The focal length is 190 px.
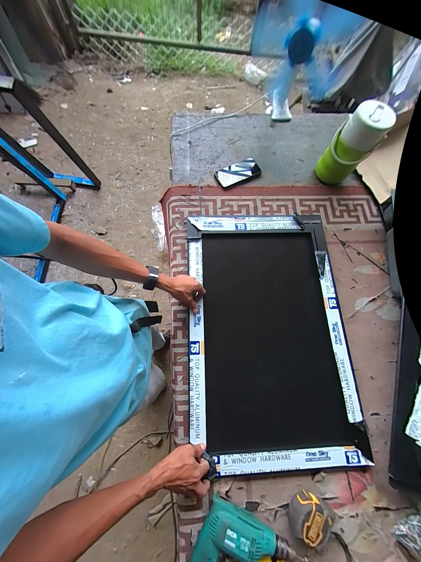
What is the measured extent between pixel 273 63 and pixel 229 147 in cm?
166.8

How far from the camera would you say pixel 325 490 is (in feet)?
1.535

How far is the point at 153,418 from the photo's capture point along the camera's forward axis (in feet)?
3.684

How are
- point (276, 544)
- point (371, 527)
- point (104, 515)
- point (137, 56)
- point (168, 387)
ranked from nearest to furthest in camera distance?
point (104, 515) → point (276, 544) → point (371, 527) → point (168, 387) → point (137, 56)

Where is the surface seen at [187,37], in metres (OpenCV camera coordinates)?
(-0.205, -2.148, 1.691)

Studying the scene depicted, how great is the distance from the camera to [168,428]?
110.0 centimetres

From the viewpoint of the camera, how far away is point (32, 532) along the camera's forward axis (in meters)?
0.256

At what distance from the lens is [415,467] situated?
440 millimetres

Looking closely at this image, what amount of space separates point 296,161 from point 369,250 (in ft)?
1.408

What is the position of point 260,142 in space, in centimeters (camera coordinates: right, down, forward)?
(20.0, -55.7, 76.8)

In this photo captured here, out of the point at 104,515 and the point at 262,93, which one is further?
the point at 262,93

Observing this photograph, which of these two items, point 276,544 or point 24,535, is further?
point 276,544

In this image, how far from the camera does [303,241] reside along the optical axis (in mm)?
630

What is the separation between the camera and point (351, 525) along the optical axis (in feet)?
1.481

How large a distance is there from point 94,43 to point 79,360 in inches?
113.04

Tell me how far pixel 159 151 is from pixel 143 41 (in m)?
1.055

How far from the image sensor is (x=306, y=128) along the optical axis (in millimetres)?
778

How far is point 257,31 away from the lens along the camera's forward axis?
1627mm

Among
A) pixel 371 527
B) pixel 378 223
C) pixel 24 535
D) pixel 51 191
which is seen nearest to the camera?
pixel 24 535

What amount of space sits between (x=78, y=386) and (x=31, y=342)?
0.240 ft

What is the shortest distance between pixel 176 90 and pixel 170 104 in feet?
0.389

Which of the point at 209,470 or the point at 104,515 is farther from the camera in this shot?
the point at 209,470

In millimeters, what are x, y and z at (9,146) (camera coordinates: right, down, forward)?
(-1128, -755, 1074)
